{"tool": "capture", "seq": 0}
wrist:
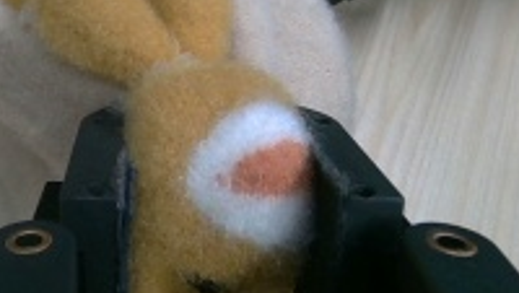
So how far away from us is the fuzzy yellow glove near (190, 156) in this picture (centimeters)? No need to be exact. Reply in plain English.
The fuzzy yellow glove near (190, 156) sits about 8 cm away.
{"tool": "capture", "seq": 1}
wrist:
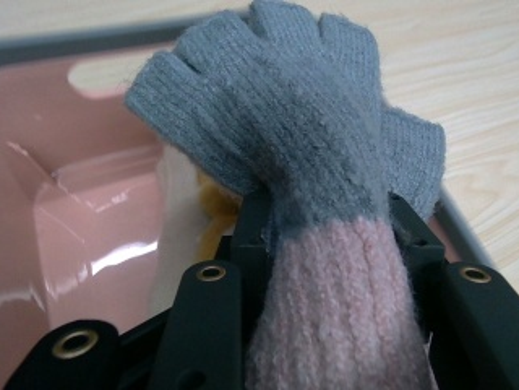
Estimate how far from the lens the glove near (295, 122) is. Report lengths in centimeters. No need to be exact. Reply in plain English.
Estimated at 9 cm.
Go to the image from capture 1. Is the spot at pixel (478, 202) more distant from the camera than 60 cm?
Nope
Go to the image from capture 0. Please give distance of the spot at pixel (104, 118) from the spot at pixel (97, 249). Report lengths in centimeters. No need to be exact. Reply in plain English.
Roughly 3 cm in a straight line.
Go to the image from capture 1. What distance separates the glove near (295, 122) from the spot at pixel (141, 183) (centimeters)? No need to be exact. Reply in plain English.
Somewhere around 16 cm.
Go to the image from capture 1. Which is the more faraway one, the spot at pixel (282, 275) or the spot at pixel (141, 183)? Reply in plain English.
The spot at pixel (141, 183) is the more distant one.
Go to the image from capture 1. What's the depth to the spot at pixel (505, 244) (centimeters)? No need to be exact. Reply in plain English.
Close to 24 cm.
